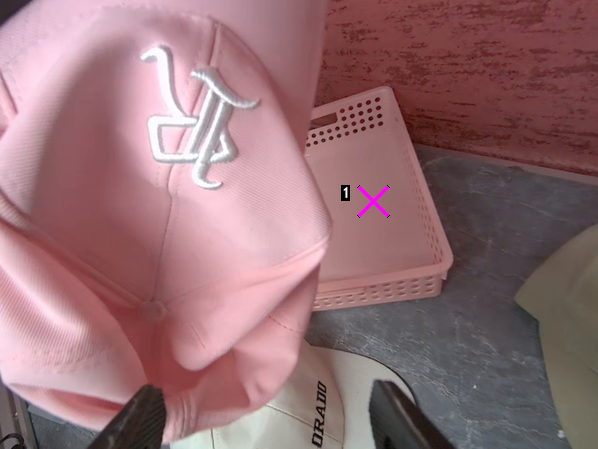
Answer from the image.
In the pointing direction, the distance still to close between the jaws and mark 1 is 39 cm.
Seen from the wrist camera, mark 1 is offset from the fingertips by 17 cm to the right.
